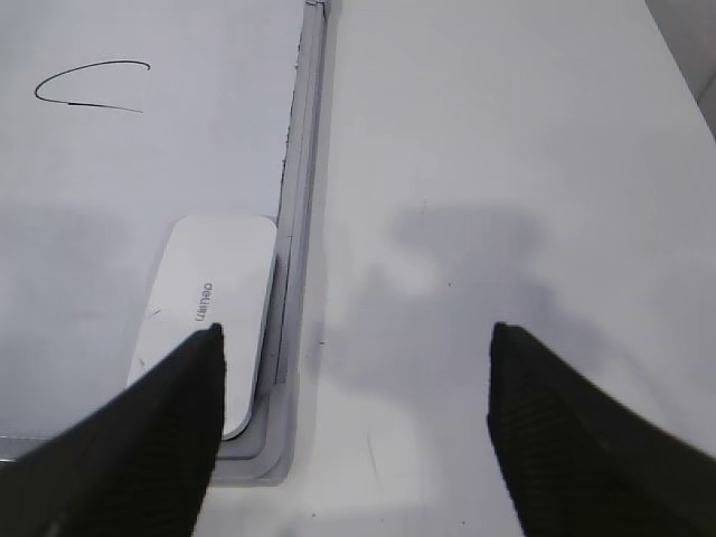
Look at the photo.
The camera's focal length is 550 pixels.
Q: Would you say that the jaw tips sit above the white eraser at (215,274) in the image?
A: Nope.
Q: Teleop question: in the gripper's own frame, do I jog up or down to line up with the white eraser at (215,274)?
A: Down.
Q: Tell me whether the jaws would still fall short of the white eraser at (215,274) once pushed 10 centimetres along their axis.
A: Yep.
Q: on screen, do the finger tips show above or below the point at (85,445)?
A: Above.
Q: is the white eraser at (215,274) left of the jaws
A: Yep.
